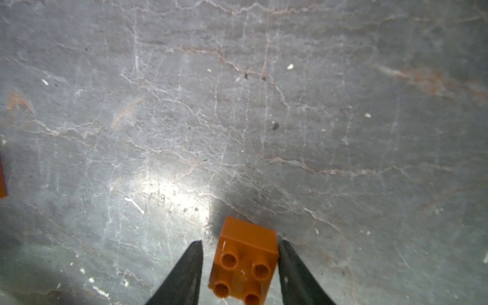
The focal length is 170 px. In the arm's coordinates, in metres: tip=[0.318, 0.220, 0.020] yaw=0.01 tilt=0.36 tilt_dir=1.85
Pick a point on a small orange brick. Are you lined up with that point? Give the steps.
Small orange brick: at (246, 263)
Spot straight below the gripper: (240, 249)
Gap right in the picture ≈ 0.004 m
Gap up in the picture ≈ -0.001 m
Picture right, in the arm's axes = (cos(yaw), sin(yaw)) = (cos(0.01), sin(0.01)) = (1.000, 0.010)
Picture up, in the arm's axes = (-sin(yaw), cos(yaw)) = (-0.010, 1.000)
Move = gap right × picture right + gap up × picture up = 0.004 × (1.000, 0.010) + (-0.001) × (-0.010, 1.000) = (0.004, -0.001) m
New position = tip + move = (0.318, 0.220) + (0.004, -0.001) = (0.322, 0.219) m
Length of the move = √(0.004² + (-0.001)²) = 0.004 m
Lined up (within 0.02 m)? 0.004 < 0.02, so yes
